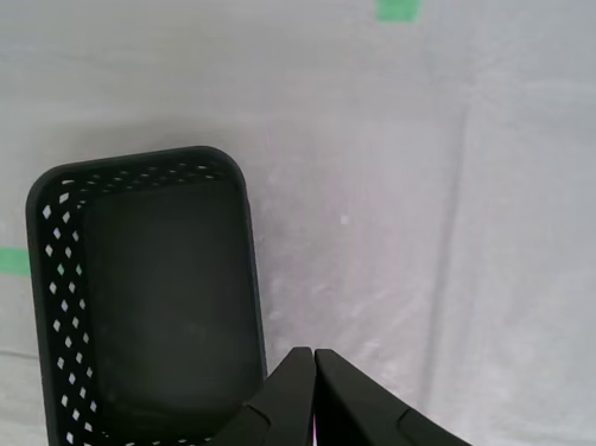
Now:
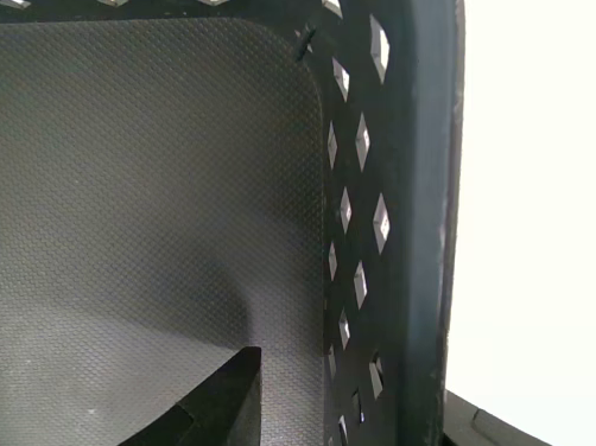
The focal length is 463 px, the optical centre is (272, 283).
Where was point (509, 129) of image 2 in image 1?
[314, 203]
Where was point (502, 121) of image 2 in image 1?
[311, 200]
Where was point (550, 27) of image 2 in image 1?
[320, 170]
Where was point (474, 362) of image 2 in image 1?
[318, 287]
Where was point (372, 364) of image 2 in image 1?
on the gripper
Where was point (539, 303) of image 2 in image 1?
[339, 262]
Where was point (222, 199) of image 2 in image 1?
[220, 235]
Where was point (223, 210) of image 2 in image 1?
[221, 239]
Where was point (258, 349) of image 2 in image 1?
on the gripper
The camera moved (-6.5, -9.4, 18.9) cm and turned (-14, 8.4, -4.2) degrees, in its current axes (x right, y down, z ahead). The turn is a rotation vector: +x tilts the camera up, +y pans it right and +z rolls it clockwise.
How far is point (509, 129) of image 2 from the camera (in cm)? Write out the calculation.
Match in image 1: (314, 203)
Lens distortion: small
With the camera's turn undone = (314, 203) rotated by (14, -8.4, 4.2) degrees = (257, 80)
Parallax in x = 257 − 509 = -252 px
Pixels from centre = 257 − 272 = -15 px
Depth = (focal length × move right − pixels from centre × move ahead) / parallax = (463 × (-6.5) − (-15) × 18.9) / (-252) = (-3009.5 − (-283.5)) / (-252) = -2726 / (-252) = 10.8 cm
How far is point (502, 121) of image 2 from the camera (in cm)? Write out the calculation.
Match in image 1: (311, 200)
Lens distortion: small
With the camera's turn undone = (311, 200) rotated by (14, -8.4, 4.2) degrees = (254, 76)
Parallax in x = 254 − 502 = -248 px
Pixels from centre = 254 − 272 = -18 px
Depth = (focal length × move right − pixels from centre × move ahead) / parallax = (463 × (-6.5) − (-18) × 18.9) / (-248) = (-3009.5 − (-340.2)) / (-248) = -2669.3 / (-248) = 10.8 cm
